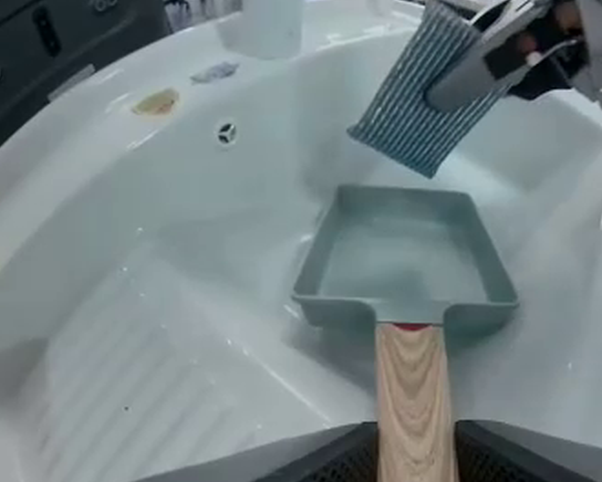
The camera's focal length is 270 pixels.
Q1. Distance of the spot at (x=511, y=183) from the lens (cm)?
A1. 29.6

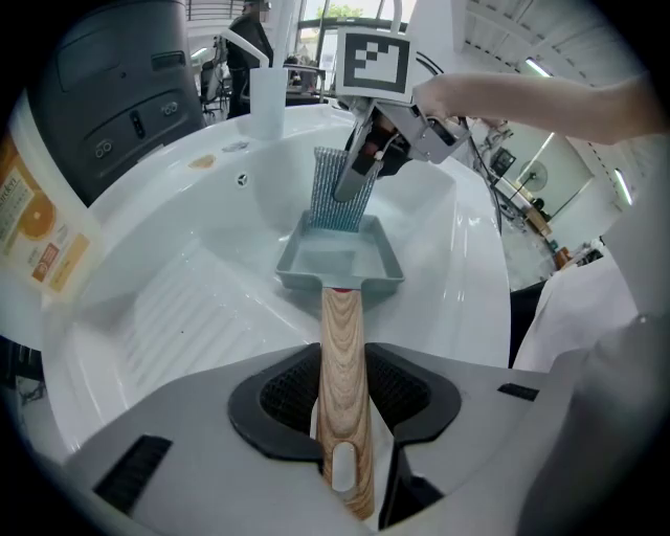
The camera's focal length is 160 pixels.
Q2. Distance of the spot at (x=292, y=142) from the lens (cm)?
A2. 22.9

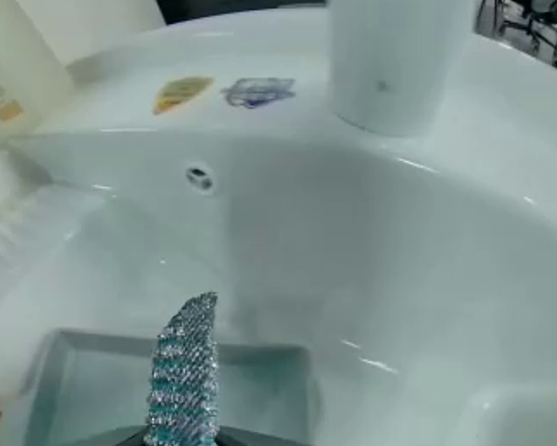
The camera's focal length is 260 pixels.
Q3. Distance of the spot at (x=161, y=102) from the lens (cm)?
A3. 16.4

